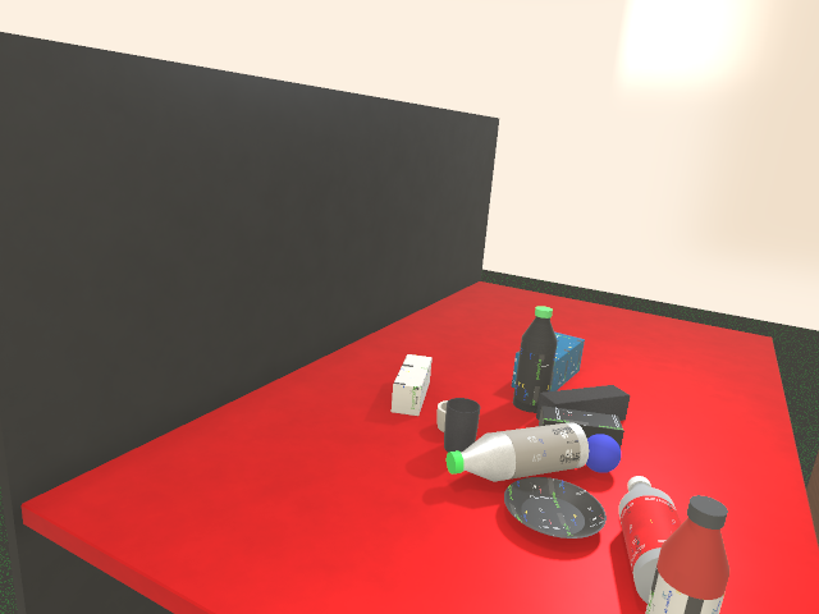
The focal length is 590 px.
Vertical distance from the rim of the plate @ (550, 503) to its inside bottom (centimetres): 1.4
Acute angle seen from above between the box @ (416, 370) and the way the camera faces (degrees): 8
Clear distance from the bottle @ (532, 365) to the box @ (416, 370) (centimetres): 16.2
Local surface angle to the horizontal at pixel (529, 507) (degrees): 1
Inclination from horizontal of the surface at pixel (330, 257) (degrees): 90
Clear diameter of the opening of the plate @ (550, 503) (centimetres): 12.6
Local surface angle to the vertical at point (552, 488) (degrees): 57
